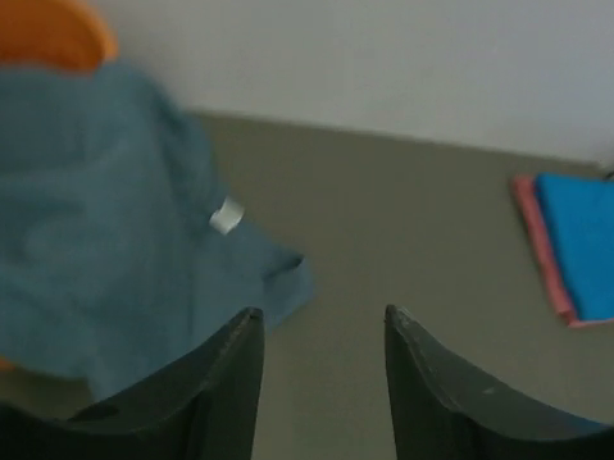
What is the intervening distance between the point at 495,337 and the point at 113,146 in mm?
479

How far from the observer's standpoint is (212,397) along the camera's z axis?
0.291 feet

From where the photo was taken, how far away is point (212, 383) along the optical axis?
0.089m

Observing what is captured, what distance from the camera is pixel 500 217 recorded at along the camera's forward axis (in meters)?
0.701

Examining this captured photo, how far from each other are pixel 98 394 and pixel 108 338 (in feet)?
0.119

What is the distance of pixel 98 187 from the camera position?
33.3 cm

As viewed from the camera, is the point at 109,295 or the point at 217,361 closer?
the point at 217,361

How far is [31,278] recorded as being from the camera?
0.286 meters

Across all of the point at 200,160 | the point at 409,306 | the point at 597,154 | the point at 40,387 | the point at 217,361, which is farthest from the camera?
the point at 597,154

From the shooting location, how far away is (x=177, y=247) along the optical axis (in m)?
0.458

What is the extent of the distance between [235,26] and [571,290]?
1.737 feet

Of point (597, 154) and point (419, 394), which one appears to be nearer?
point (419, 394)

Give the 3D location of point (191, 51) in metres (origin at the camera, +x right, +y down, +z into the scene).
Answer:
(-0.118, -0.182, 0.525)

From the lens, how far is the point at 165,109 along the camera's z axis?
0.461 m

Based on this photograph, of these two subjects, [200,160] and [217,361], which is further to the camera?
[200,160]

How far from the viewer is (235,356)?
110mm

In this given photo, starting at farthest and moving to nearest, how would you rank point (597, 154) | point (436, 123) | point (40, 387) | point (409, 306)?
point (597, 154), point (436, 123), point (409, 306), point (40, 387)

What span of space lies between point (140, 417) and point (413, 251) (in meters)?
0.565

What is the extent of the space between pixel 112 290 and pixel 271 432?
0.210 m

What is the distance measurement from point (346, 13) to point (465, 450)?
510 millimetres

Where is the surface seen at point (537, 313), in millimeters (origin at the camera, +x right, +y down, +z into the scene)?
(303, 109, 642)

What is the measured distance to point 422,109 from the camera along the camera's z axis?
665 millimetres

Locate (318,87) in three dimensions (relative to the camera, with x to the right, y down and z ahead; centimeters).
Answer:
(1.4, -16.7, 59.9)
